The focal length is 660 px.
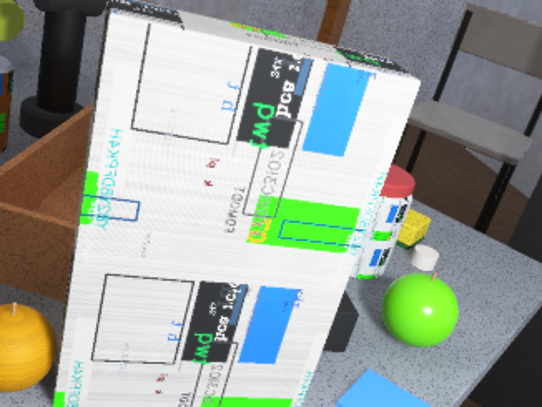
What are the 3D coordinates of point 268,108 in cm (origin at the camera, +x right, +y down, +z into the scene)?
(-0.1, -5.7, 40.1)

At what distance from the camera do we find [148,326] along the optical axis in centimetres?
45.6

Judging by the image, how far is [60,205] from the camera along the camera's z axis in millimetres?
730

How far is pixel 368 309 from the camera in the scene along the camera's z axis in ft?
2.31

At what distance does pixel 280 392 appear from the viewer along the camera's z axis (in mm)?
514

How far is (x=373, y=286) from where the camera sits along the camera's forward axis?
2.470 ft

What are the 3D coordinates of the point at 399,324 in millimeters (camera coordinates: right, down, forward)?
(126, 119, 634)

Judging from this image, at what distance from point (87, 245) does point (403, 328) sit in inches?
13.38

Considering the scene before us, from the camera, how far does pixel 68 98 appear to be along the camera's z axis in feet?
2.89

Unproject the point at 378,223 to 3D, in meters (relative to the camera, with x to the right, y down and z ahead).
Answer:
(0.118, 0.023, 0.718)

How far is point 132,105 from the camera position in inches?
15.00

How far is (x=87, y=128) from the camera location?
0.81 m

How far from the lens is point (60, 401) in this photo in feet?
1.54
